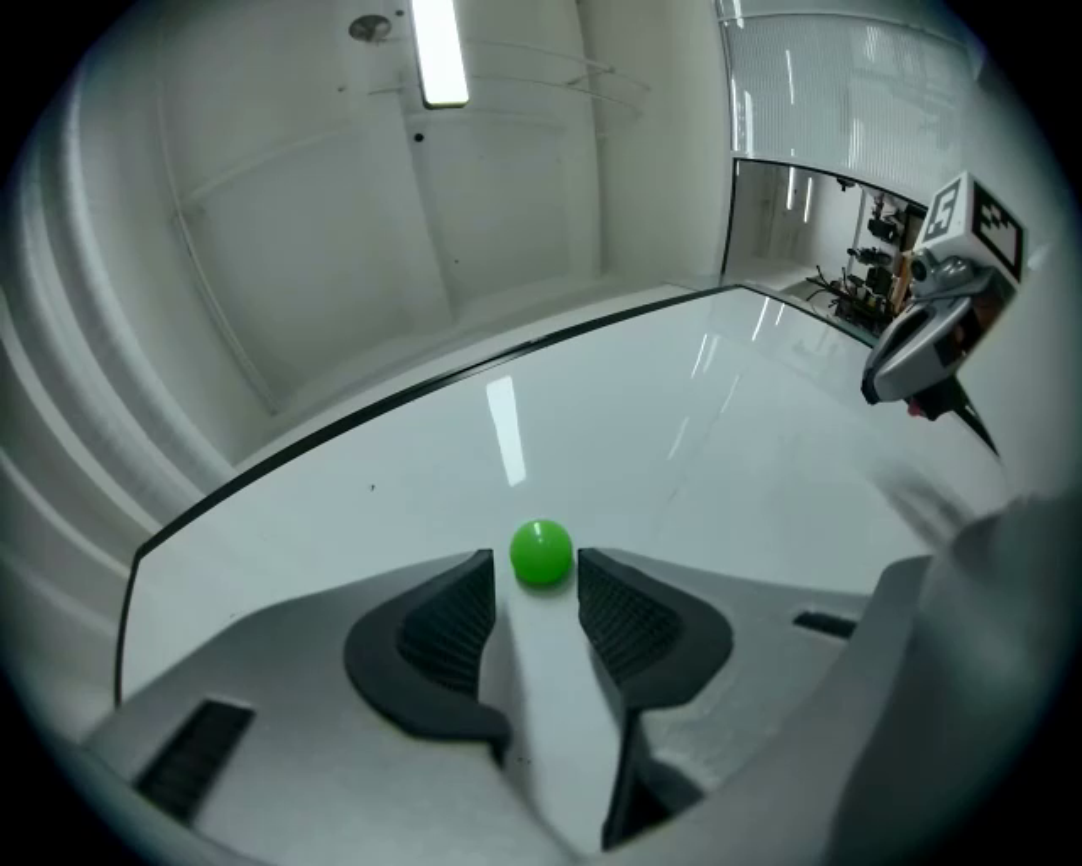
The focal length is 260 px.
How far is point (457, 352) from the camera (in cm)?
108.9
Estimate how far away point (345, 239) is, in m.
1.085
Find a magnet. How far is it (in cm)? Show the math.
Position in the image: (543, 553)
Edges: (510, 560), (572, 548)
Size in the image = √((572 - 510)² + (560 - 548)²) = 63 px
Actual size ≈ 2.9 cm
Depth = focal length × actual size / size in the image = 260 × 2.9 / 63 = 12.0 cm
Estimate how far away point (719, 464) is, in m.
0.154
